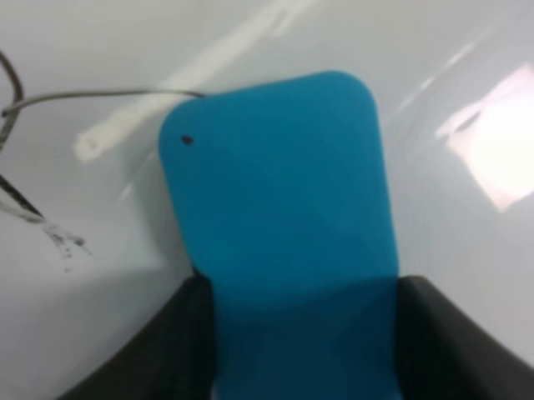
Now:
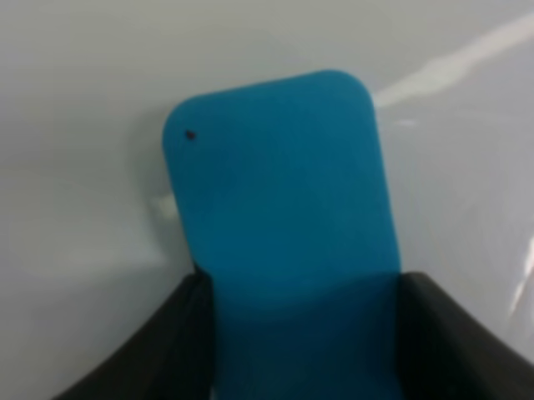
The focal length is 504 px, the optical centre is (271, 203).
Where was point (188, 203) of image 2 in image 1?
moved
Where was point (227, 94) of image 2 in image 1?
moved
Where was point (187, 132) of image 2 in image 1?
moved
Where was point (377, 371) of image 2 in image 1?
moved
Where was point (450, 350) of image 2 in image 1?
on the gripper
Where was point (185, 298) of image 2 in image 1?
on the gripper
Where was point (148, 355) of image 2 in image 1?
on the gripper
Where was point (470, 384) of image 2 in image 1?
on the gripper
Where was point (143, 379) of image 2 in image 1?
on the gripper
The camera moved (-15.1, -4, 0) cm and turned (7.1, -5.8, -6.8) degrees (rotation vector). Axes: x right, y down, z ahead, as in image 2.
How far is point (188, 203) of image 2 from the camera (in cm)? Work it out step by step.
Match in image 1: it moved, so can't triangulate
Estimated depth ≈ 11.9 cm
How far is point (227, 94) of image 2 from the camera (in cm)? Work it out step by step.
Match in image 1: it moved, so can't triangulate
Estimated depth ≈ 11.7 cm
